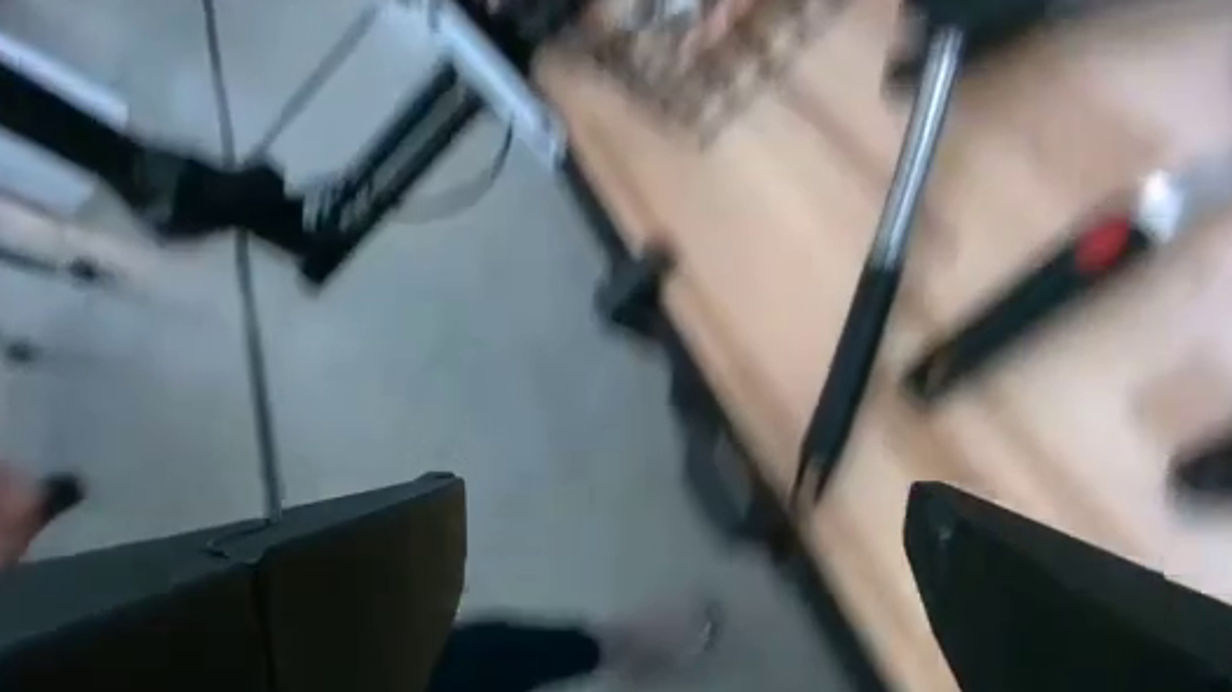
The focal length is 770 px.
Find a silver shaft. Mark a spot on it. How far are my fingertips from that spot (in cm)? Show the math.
Where the fingertips would meet: at (696, 509), depth ≈ 10.9 cm
Silver shaft: at (944, 48), depth ≈ 37.2 cm
Ahead = object depth - fingertip depth = 37.2 - 10.9 = 26.3 cm
Right of the fingertips ≈ 14.8 cm
Down from the fingertips ≈ -18.1 cm
Total distance = √(ahead² + right² + down²) = √(26.3² + 14.8² + (-18.1)²) = 35.2 cm
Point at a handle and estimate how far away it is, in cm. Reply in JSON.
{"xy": [1113, 245], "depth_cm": 30.8}
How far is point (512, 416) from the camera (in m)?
1.74
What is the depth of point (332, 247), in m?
0.70
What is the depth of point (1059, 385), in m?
0.33
